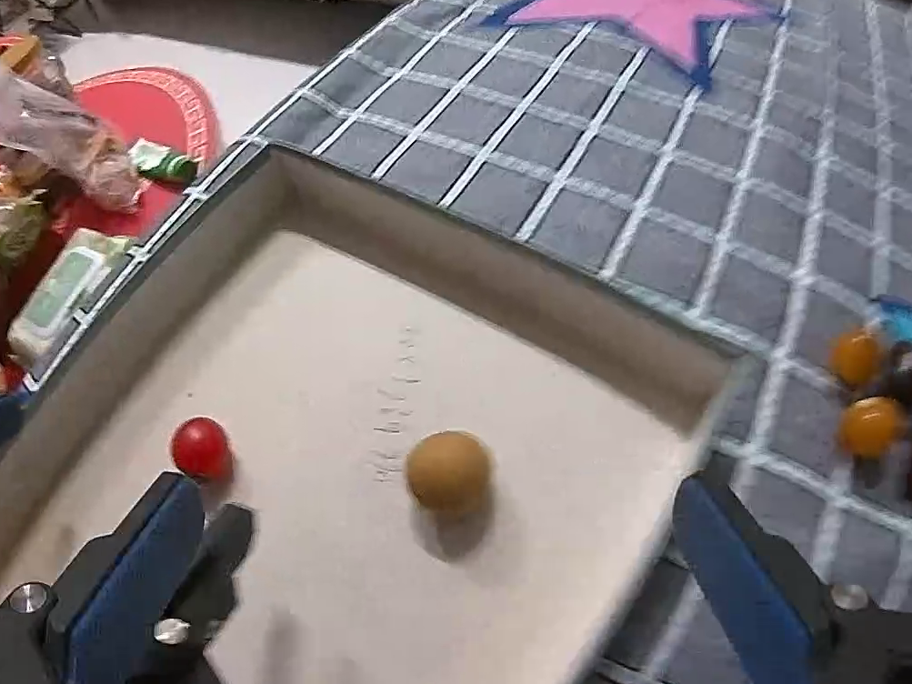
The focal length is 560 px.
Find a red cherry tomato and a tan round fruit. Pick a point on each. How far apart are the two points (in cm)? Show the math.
Red cherry tomato: at (200, 442), depth ≈ 17.7 cm
Tan round fruit: at (447, 470), depth ≈ 15.7 cm
Difference in the image plane ≈ 8.4 cm
Depth difference = 17.7 − 15.7 = 2.0 cm
Total distance = √(difference in the image plane² + depth difference²) = √(8.4² + 2.0²) = 8.6 cm
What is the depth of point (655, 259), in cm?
21.5
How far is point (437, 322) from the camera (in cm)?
21.0
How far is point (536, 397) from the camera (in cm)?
19.0
